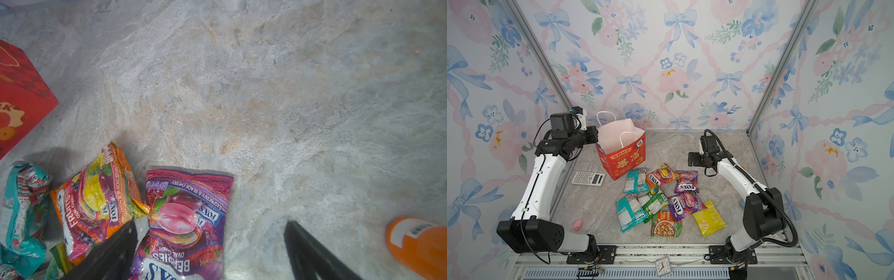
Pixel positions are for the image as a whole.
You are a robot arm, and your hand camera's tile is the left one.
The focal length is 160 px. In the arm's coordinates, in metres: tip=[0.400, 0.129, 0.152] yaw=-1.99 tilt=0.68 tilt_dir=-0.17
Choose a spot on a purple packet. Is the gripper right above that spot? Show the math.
Purple packet: pixel (189, 205)
Going straight down, the gripper lands at: (227, 197)
Gap right in the picture: about -0.048 m
Gap up in the picture: about -0.008 m
Picture right, in the arm's axes = (cos(yaw), sin(yaw)) = (cos(-1.99), sin(-1.99)) = (-0.407, -0.913)
Picture up, in the arm's axes = (-sin(yaw), cos(yaw)) = (0.913, -0.407)
Move = gap right * picture right + gap up * picture up = -0.048 * (-0.407, -0.913) + (-0.008) * (0.913, -0.407) = (0.012, 0.047) m
New position = tip + move = (0.400, 0.129) + (0.012, 0.047) = (0.412, 0.176) m
Distance to move = sqrt(0.012^2 + 0.047^2) = 0.049 m
Lined up (within 0.02 m)? 0.049 >= 0.02, so no
